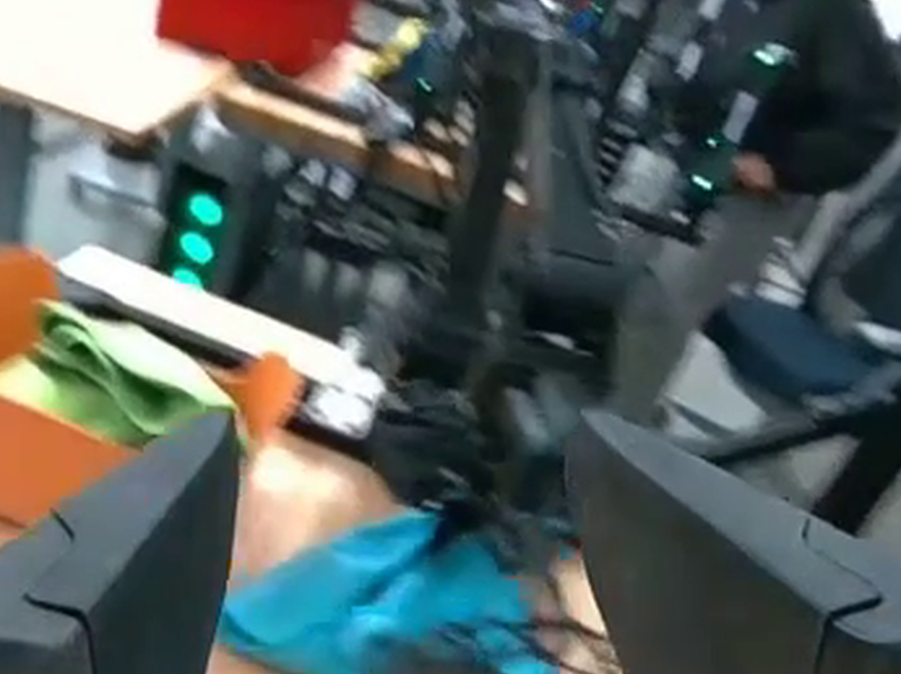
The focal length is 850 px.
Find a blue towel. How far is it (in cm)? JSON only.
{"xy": [363, 597], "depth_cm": 56.3}
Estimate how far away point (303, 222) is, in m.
2.662
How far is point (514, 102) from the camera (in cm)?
68.1
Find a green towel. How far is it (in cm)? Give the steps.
Position in the image: (102, 376)
Edges: (92, 431), (138, 327)
Apparent size = √((138 - 92)² + (431 - 327)²) = 114 px
Actual size ≈ 7.4 cm
Depth = focal length · actual size / apparent size = 850 · 7.4 / 114 = 55.2 cm
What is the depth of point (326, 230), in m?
2.700
